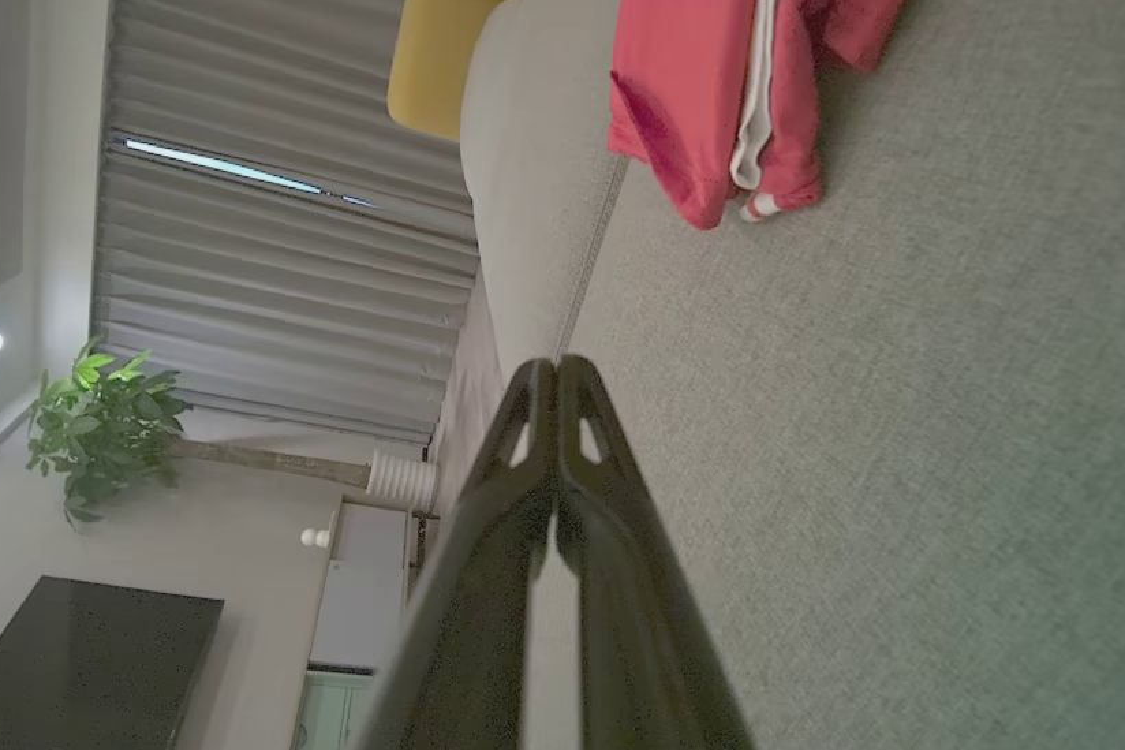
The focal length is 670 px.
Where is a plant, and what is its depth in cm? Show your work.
Pixel: (107, 425)
Endpoints: (89, 521), (116, 369)
Size in pixels = sqrt((116 - 89)^2 + (521 - 369)^2) = 154 px
Physical size: about 70.2 cm
Depth = focal length * physical size / size in pixels = 670 * 70.2 / 154 = 305.4 cm
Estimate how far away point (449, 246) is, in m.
3.778
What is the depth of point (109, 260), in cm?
358.0
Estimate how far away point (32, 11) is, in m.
2.967
